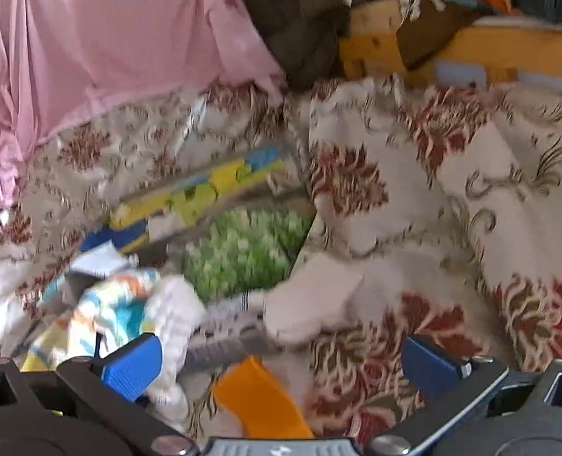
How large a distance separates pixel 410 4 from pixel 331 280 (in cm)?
50.1

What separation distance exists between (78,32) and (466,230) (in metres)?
1.249

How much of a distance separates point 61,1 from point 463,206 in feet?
4.312

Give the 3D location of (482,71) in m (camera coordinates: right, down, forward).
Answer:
(0.289, -0.229, 0.452)

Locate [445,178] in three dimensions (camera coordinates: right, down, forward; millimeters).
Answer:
(167, -52, 355)

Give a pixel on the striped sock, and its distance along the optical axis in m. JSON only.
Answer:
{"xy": [111, 315], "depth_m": 0.302}

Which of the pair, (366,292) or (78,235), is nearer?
(366,292)

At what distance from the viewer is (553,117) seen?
27.4 cm

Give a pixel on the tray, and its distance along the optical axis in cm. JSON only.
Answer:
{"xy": [202, 193], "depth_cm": 67.0}

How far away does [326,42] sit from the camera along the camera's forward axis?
831 millimetres

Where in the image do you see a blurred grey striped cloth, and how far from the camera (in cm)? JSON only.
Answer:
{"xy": [227, 334], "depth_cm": 31.4}

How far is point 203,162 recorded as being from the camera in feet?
2.472

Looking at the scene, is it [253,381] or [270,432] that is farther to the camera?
[253,381]

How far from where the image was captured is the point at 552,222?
0.252 m

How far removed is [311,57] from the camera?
858 mm

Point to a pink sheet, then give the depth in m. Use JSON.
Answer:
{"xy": [100, 20], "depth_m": 0.993}

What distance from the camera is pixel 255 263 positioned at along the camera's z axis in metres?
0.372

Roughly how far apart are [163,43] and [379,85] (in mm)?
811

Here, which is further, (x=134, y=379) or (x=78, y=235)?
(x=78, y=235)

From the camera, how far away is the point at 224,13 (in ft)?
2.827

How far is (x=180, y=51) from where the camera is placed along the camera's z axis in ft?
3.593
